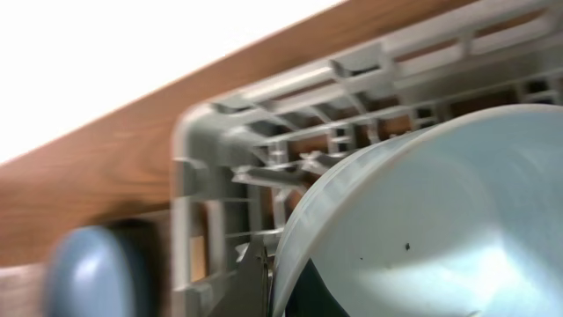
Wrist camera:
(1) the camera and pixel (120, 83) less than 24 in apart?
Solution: yes
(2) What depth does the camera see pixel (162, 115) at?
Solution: Pixel (162, 115) is at a depth of 15.7 in.
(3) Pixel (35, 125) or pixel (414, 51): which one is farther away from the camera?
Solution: Of pixel (35, 125) and pixel (414, 51), the one with the larger depth is pixel (35, 125).
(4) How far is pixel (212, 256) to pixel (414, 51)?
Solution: The 3D distance between pixel (212, 256) and pixel (414, 51) comes to 8.1 in.
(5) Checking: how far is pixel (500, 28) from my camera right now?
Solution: Along the camera's viewing axis, pixel (500, 28) is 5.7 in out.
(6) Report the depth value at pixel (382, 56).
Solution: Pixel (382, 56) sits 6.3 in from the camera.
